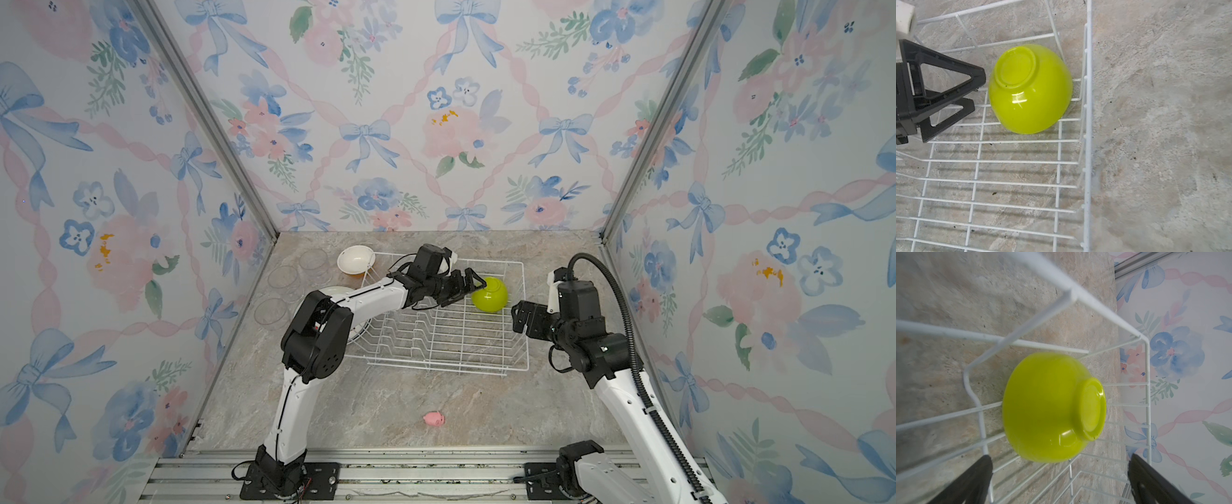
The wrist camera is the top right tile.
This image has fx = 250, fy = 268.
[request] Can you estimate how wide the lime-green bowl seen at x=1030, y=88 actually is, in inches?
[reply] 4in.
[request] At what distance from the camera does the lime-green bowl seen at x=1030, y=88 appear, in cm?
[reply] 28cm.
